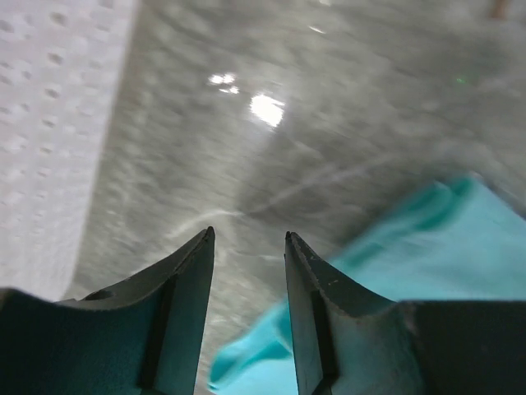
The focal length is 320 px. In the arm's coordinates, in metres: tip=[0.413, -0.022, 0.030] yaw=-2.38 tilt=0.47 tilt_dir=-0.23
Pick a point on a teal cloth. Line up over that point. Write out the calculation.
Teal cloth: pixel (449, 243)
Going straight down, the gripper lands at: (261, 216)
Error right in the image ≈ 0.088 m
Error up in the image ≈ 0.003 m
Image right, in the arm's axes = (cos(yaw), sin(yaw)) = (cos(-2.38), sin(-2.38)) = (-0.724, -0.690)
Image up, in the arm's axes = (-sin(yaw), cos(yaw)) = (0.690, -0.724)
Move = error right × image right + error up × image up = 0.088 × (-0.724, -0.690) + 0.003 × (0.690, -0.724) = (-0.062, -0.063) m
New position = tip + move = (0.413, -0.022) + (-0.062, -0.063) = (0.351, -0.085) m
Distance to move = √((-0.062)² + (-0.063)²) = 0.088 m
Already lined up (within 0.02 m)? 0.088 ≥ 0.02, so no
